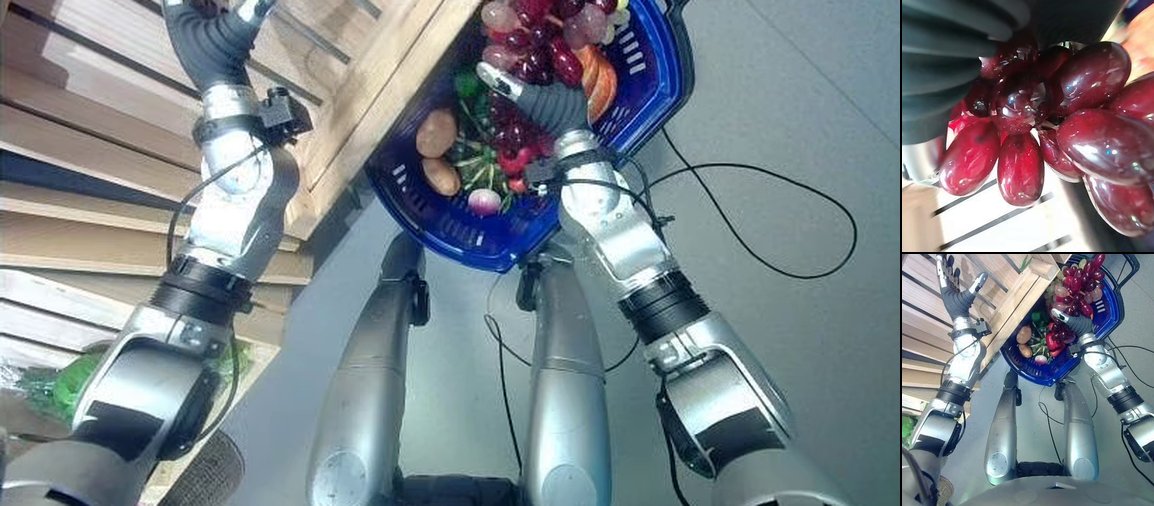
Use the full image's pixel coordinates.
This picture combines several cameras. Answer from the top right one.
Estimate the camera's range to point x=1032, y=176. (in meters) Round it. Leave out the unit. 0.08
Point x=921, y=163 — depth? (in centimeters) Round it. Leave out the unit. 6
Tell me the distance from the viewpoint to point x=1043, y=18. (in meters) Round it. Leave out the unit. 0.06
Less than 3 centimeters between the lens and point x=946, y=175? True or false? false
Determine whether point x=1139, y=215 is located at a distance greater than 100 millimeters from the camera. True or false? false
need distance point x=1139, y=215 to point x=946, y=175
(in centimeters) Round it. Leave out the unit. 8
